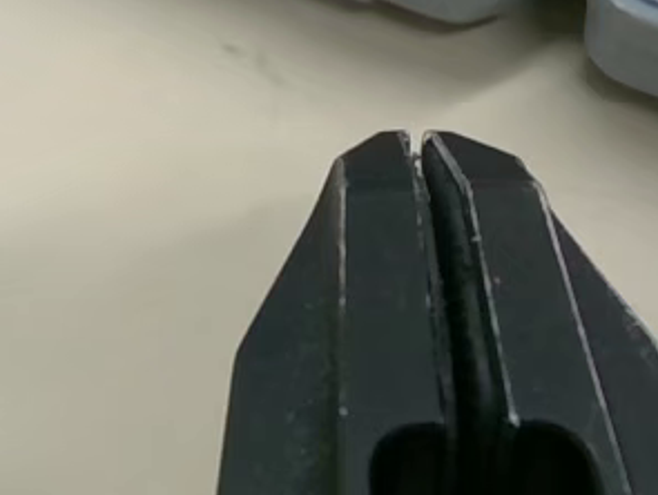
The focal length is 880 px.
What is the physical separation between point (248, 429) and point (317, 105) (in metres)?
0.101

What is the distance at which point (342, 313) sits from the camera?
0.209ft

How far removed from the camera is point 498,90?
0.152 meters

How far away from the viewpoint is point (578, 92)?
151 mm

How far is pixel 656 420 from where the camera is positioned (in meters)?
0.059

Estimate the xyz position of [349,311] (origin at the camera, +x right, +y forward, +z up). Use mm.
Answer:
(1, 64, -5)

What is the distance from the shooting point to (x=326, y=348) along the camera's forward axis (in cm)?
6.4

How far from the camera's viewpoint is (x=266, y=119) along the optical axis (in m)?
0.154

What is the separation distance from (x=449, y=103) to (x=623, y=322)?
9.2 cm

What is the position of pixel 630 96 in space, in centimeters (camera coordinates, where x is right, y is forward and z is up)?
(5.3, 15.0, 2.7)

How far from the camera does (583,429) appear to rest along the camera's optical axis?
5.8 cm

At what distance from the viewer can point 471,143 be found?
0.090m

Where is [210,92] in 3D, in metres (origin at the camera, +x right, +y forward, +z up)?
(-0.021, 0.159, 0.028)

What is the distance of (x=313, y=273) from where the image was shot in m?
0.070
